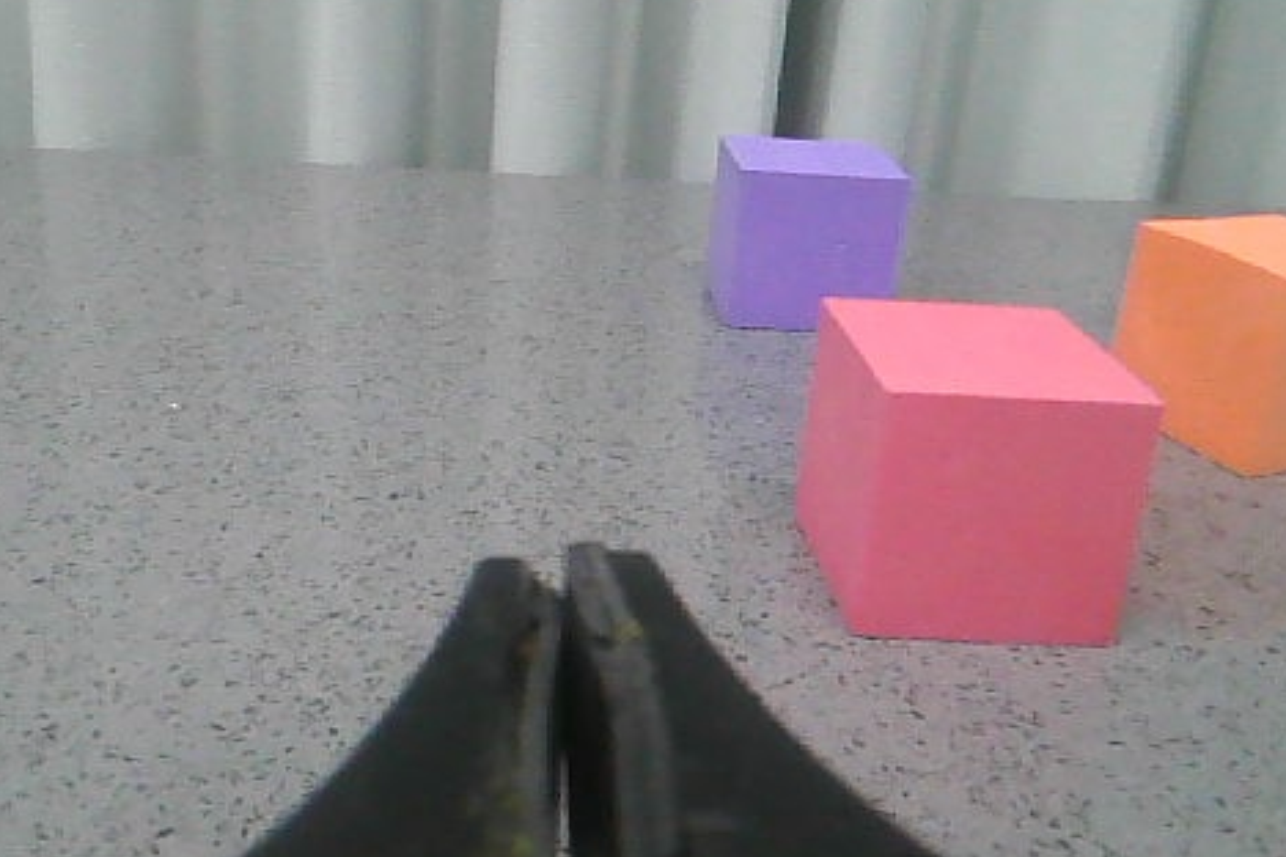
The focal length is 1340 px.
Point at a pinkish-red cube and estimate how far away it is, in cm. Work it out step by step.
Pixel: (979, 440)
Endpoints: (802, 463), (1148, 482)
Size in pixels = √((1148 − 802)² + (482 − 463)²) = 347 px
Actual size ≈ 8.1 cm
Distance from the camera = focal length × actual size ÷ size in pixels = 1340 × 8.1 ÷ 347 = 31.3 cm
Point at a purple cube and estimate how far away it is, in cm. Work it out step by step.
Pixel: (809, 212)
Endpoints: (805, 327), (814, 140)
Size in pixels = √((814 − 805)² + (327 − 140)²) = 187 px
Actual size ≈ 7.3 cm
Distance from the camera = focal length × actual size ÷ size in pixels = 1340 × 7.3 ÷ 187 = 52.3 cm
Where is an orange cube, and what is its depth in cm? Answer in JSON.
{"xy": [1273, 328], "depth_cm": 38.8}
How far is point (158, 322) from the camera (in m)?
0.46
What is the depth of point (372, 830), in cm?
7.4
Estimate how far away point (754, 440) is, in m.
0.40
